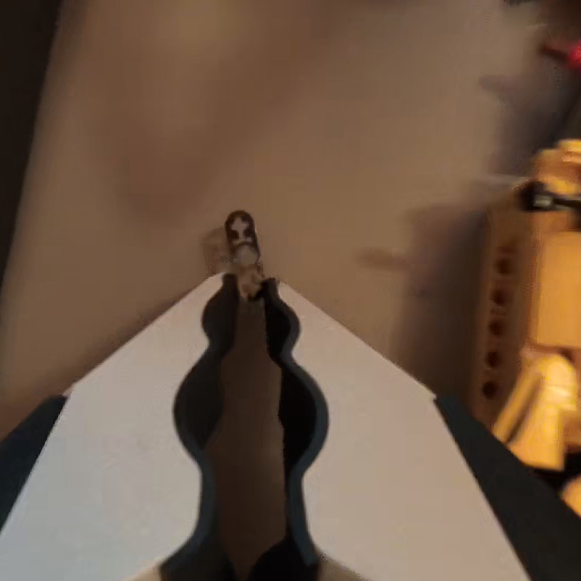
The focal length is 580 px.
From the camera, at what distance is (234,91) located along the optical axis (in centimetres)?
17.2

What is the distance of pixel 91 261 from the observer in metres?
0.166

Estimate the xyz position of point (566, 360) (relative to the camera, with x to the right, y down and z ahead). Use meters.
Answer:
(0.054, 0.014, 0.117)

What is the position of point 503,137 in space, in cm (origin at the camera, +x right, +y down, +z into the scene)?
(5.7, -4.0, 16.7)

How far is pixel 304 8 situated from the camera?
0.572 ft

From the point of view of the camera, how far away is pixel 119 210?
168mm

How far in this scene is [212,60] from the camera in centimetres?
17.3

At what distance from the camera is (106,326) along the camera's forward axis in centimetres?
16.3

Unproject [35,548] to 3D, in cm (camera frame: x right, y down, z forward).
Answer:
(-3.1, 3.2, 6.7)

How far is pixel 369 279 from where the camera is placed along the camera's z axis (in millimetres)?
163

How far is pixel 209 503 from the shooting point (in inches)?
2.92

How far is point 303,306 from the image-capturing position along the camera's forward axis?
0.398ft
